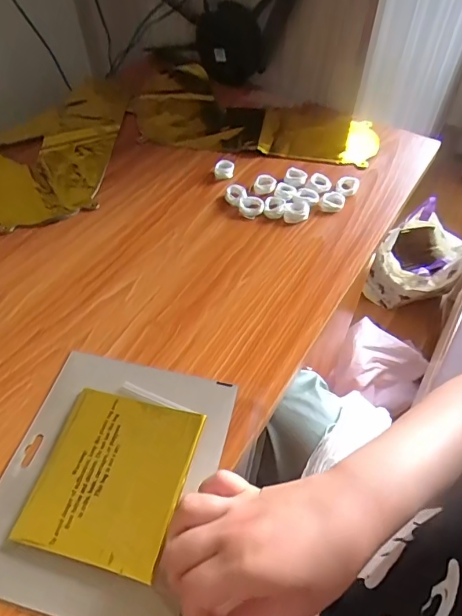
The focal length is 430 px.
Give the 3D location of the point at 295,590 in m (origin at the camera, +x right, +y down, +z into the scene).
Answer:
(0.037, 0.162, 0.248)

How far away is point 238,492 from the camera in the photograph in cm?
29.8

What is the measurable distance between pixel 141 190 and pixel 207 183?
86mm

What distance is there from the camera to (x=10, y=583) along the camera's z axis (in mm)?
296

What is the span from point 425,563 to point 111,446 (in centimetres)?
23.9

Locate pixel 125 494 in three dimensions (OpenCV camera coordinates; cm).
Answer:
(-7.9, 14.1, 32.5)

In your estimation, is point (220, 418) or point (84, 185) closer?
point (220, 418)

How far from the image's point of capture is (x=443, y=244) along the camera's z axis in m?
1.291

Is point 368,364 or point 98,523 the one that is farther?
point 368,364

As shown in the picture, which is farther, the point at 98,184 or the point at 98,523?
the point at 98,184

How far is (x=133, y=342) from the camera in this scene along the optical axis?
1.401 feet

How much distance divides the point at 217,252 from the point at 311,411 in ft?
0.811

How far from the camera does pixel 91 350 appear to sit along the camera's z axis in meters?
0.422

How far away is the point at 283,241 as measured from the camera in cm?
50.2

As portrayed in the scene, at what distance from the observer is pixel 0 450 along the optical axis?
1.164ft

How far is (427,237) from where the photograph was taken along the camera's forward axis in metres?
1.421

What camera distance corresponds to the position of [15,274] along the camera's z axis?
46.5 centimetres

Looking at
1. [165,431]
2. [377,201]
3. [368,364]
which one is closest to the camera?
[165,431]

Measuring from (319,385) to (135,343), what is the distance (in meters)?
0.320

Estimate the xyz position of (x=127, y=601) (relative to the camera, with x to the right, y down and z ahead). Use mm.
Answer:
(-69, 196, 288)

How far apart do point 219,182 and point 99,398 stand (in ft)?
1.075

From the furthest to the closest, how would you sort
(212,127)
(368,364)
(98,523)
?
(368,364) → (212,127) → (98,523)

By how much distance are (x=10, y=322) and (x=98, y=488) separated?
0.669 ft
